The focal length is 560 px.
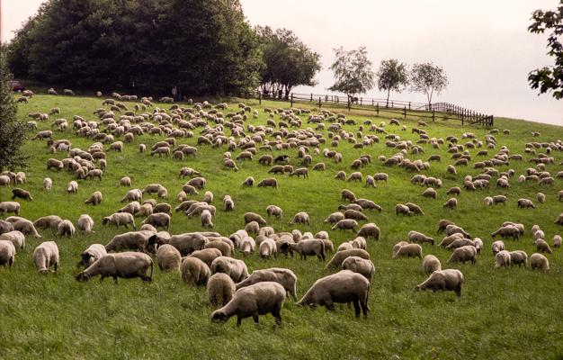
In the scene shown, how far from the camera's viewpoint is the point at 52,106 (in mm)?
56562

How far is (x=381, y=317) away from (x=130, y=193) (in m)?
21.8

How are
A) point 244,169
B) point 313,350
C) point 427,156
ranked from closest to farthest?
point 313,350
point 244,169
point 427,156

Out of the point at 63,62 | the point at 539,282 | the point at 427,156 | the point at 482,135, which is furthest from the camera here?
the point at 63,62

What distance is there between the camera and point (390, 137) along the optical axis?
55.2 metres

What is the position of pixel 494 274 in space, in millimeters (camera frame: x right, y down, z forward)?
(7598, 3389, 20016)

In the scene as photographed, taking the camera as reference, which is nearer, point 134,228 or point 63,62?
point 134,228

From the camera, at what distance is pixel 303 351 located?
11.1 meters

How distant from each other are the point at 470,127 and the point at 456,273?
194ft

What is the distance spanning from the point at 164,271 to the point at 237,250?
439 cm

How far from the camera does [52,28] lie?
7712cm

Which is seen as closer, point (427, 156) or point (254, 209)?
point (254, 209)

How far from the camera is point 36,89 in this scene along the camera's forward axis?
74.9 m

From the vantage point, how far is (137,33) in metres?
78.0

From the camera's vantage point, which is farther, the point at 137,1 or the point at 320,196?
the point at 137,1

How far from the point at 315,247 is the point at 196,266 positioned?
657cm

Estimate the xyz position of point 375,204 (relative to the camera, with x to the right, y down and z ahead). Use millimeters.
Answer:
(5745, 1512, 34250)

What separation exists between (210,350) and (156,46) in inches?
2834

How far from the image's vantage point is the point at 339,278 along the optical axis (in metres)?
13.5

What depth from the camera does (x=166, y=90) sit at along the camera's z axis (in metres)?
77.9

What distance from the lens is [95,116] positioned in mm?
53719

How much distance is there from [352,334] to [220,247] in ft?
25.5

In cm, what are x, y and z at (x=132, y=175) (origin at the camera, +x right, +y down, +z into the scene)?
(-1008, -27, 3794)
